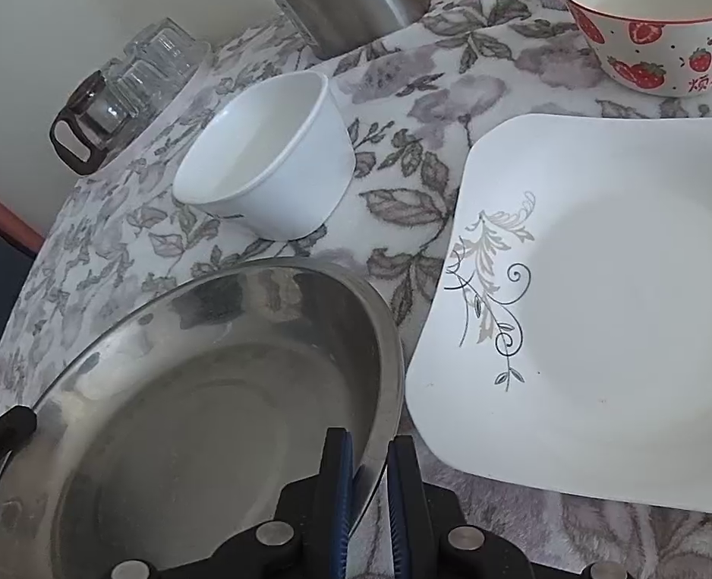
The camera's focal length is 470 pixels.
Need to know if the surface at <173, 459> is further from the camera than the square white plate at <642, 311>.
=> Yep
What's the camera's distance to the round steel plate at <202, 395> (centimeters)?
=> 21.4 cm
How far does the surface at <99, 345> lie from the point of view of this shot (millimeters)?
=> 242 mm
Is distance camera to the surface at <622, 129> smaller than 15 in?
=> Yep
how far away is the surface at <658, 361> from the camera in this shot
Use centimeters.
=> 14.8 cm
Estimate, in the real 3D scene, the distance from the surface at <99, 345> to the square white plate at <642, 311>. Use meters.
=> 0.277 m
